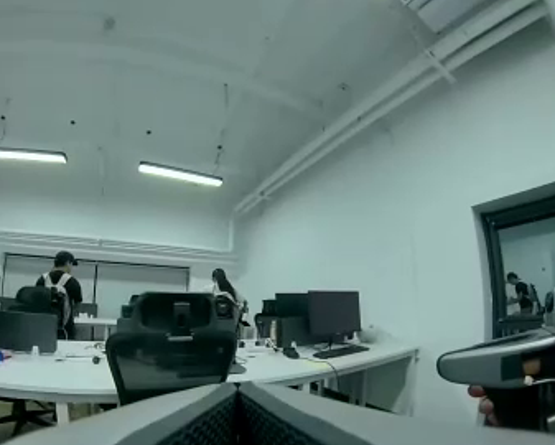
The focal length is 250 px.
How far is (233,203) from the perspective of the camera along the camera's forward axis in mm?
5060

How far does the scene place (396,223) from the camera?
92.94 inches

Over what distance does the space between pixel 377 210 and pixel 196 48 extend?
242.9 centimetres

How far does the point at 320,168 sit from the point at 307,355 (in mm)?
2509

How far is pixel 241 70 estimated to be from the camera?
2506 mm

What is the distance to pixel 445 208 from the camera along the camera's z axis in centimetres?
198.1

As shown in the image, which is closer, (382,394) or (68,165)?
(382,394)

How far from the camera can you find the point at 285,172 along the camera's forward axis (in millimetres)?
3477

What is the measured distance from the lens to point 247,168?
4.415 m

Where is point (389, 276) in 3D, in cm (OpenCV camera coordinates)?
(108.0, 48.6, 229.1)

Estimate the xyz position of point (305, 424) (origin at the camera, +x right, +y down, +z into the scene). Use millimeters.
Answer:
(11, 62, 63)

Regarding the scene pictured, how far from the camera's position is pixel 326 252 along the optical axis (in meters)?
3.050

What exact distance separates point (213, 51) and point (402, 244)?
2.596 metres

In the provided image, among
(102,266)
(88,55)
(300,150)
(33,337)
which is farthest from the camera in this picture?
(102,266)

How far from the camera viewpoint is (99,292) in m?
3.652

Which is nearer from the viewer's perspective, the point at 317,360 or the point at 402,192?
the point at 317,360

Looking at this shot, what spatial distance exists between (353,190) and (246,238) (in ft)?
8.453

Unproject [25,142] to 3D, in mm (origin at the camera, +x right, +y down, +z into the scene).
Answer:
(-3708, -1397, 2614)

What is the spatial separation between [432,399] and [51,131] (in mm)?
5441

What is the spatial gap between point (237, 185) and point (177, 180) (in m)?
1.170

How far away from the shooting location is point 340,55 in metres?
2.370

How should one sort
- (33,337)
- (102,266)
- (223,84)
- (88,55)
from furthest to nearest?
(102,266) → (223,84) → (88,55) → (33,337)
